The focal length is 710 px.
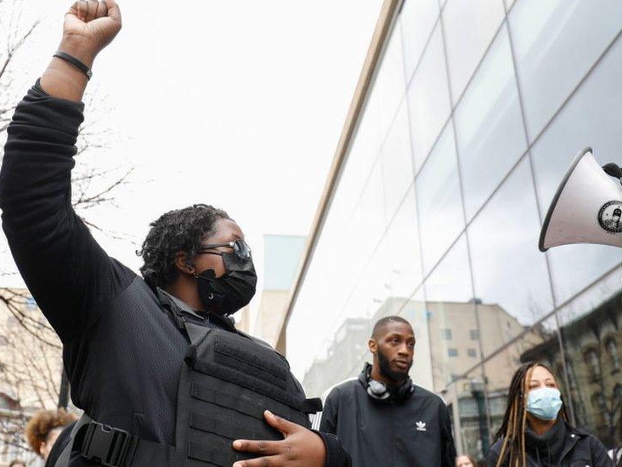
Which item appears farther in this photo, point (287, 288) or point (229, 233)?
point (287, 288)

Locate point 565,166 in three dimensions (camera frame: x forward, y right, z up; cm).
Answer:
(803, 284, 75)

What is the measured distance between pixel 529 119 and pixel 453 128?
2.86 meters

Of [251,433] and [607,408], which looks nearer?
[251,433]

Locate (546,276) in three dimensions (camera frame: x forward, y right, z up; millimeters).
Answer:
(8437, 2766, -509)

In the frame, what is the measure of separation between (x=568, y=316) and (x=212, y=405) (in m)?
6.76

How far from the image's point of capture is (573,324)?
304 inches

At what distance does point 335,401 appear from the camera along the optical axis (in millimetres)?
5214

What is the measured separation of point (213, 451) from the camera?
178cm

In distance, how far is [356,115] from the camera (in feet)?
63.9

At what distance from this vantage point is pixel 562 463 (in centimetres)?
436

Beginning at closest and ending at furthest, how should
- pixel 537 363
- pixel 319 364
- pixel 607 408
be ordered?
1. pixel 537 363
2. pixel 607 408
3. pixel 319 364

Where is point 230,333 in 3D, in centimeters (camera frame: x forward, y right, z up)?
(217, -25, -31)

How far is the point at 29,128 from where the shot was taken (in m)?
1.67

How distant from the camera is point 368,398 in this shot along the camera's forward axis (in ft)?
17.3

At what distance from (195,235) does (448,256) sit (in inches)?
384

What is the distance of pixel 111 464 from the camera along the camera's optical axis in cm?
164

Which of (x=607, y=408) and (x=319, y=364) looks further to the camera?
(x=319, y=364)

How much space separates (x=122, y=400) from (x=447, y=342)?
10.4m

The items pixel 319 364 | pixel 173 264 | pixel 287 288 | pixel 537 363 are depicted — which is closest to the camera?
pixel 173 264

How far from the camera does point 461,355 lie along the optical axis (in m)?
11.0

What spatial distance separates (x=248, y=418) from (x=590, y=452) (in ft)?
10.5

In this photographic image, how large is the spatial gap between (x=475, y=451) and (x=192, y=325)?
359 inches
